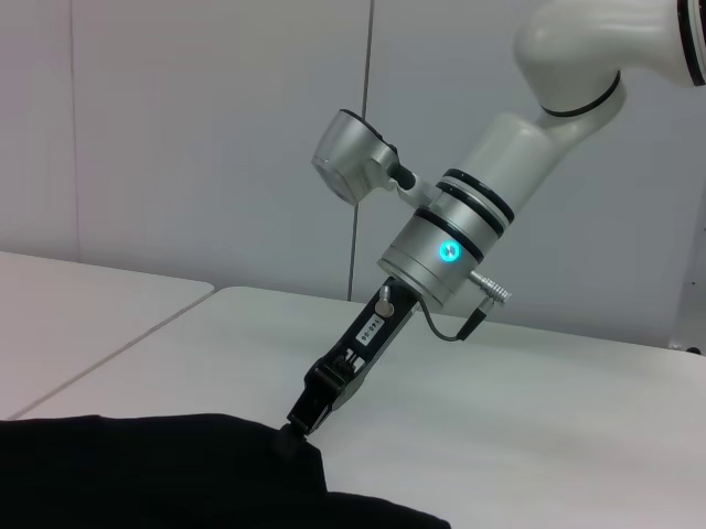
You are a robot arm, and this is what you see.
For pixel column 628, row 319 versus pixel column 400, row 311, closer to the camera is pixel column 400, row 311.
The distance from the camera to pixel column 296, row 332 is 72.4 centimetres.
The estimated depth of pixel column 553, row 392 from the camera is 62.1 centimetres.
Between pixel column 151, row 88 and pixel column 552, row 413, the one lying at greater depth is pixel column 151, row 88.
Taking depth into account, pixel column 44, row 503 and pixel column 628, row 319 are 64.6 centimetres apart.
